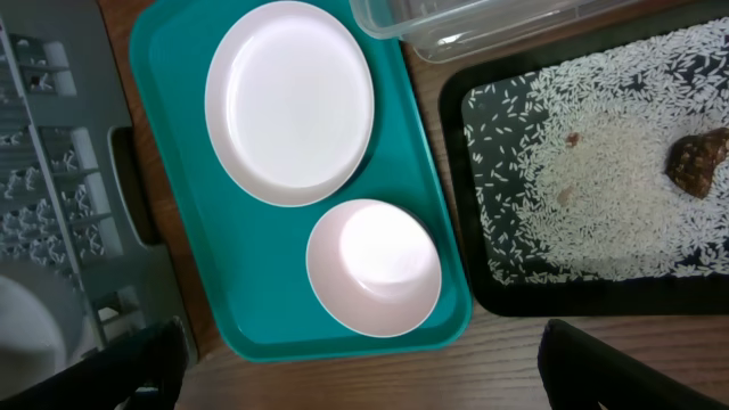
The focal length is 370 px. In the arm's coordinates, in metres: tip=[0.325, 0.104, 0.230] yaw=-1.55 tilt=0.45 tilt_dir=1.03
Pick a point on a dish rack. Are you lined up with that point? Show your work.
Dish rack: pixel (72, 228)
Where the gripper would land: (469, 196)
Gap right in the picture ~ -0.393 m
Gap up in the picture ~ -0.049 m
Picture right, in the arm's axes = (cos(yaw), sin(yaw)) = (cos(-1.55), sin(-1.55)) = (0.021, -1.000)
Picture up, in the arm's axes = (-sin(yaw), cos(yaw)) = (1.000, 0.021)
Move = gap right * picture right + gap up * picture up = -0.393 * (0.021, -1.000) + (-0.049) * (1.000, 0.021) = (-0.057, 0.392) m
Target = tip + move = (0.325, 0.104) + (-0.057, 0.392) = (0.268, 0.496) m
Length of the move = sqrt((-0.057)**2 + 0.392**2) = 0.396 m
Lined up (within 0.02 m)? 0.396 >= 0.02, so no
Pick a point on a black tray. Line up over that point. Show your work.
Black tray: pixel (666, 295)
Where the gripper would land: (469, 196)
Gap right in the picture ~ 0.142 m
Gap up in the picture ~ -0.061 m
Picture right, in the arm's axes = (cos(yaw), sin(yaw)) = (cos(-1.55), sin(-1.55)) = (0.021, -1.000)
Picture up, in the arm's axes = (-sin(yaw), cos(yaw)) = (1.000, 0.021)
Move = gap right * picture right + gap up * picture up = 0.142 * (0.021, -1.000) + (-0.061) * (1.000, 0.021) = (-0.058, -0.143) m
Target = tip + move = (0.325, 0.104) + (-0.058, -0.143) = (0.267, -0.039) m
Length of the move = sqrt((-0.058)**2 + (-0.143)**2) = 0.154 m
Lined up already (within 0.02 m)? 0.154 >= 0.02, so no
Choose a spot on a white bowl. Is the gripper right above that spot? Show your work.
White bowl: pixel (373, 262)
Where the gripper would land: (469, 196)
Gap right in the picture ~ -0.086 m
Gap up in the picture ~ -0.071 m
Picture right, in the arm's axes = (cos(yaw), sin(yaw)) = (cos(-1.55), sin(-1.55)) = (0.021, -1.000)
Picture up, in the arm's axes = (-sin(yaw), cos(yaw)) = (1.000, 0.021)
Move = gap right * picture right + gap up * picture up = -0.086 * (0.021, -1.000) + (-0.071) * (1.000, 0.021) = (-0.073, 0.085) m
Target = tip + move = (0.325, 0.104) + (-0.073, 0.085) = (0.252, 0.189) m
Length of the move = sqrt((-0.073)**2 + 0.085**2) = 0.112 m
Lined up (within 0.02 m)? 0.112 >= 0.02, so no
